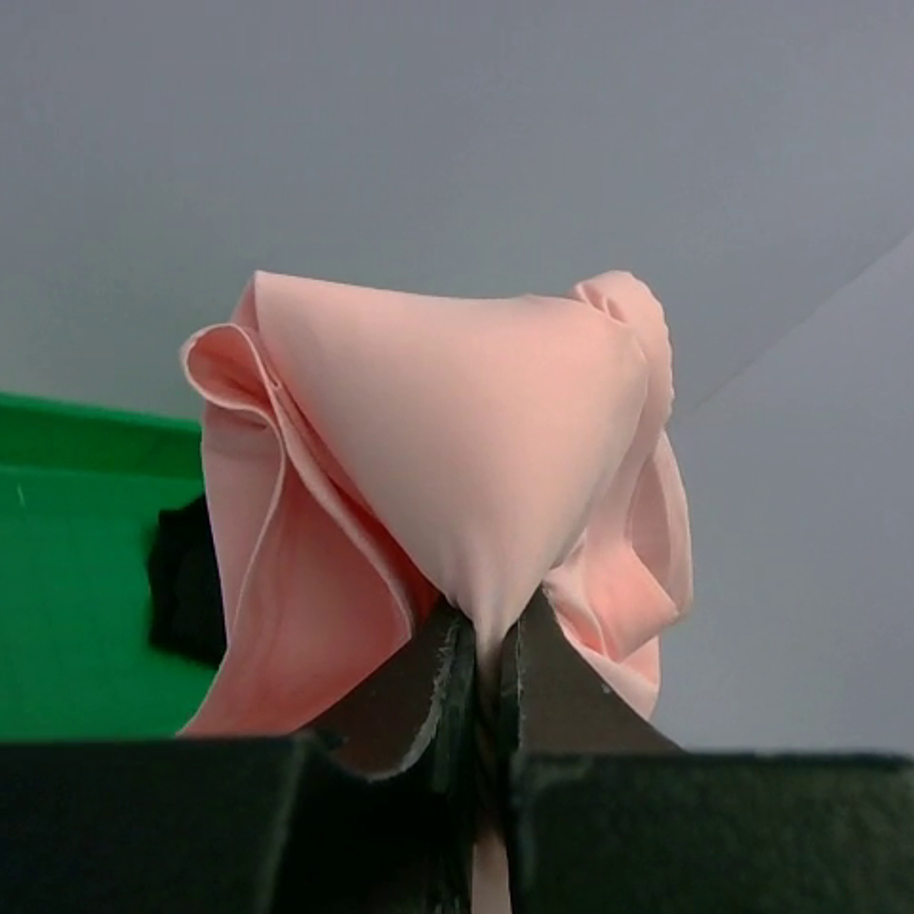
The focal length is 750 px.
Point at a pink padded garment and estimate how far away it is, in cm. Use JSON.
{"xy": [412, 448], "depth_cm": 11.8}
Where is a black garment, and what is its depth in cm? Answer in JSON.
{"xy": [183, 570], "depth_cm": 53.2}
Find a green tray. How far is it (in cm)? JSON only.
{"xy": [48, 490], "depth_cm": 50.9}
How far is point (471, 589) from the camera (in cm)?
11.4
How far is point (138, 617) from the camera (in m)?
0.500
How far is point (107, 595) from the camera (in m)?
0.494
